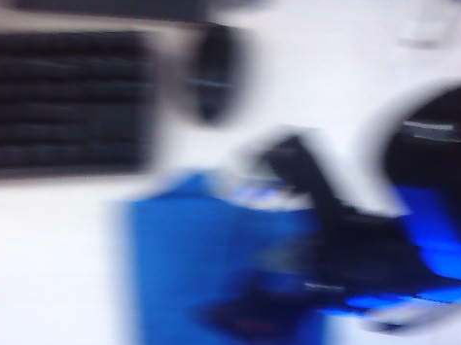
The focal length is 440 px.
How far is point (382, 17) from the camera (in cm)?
48.2
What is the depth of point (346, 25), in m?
0.478
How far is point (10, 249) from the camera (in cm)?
40.4
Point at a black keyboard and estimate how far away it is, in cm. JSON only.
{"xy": [35, 103], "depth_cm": 40.3}
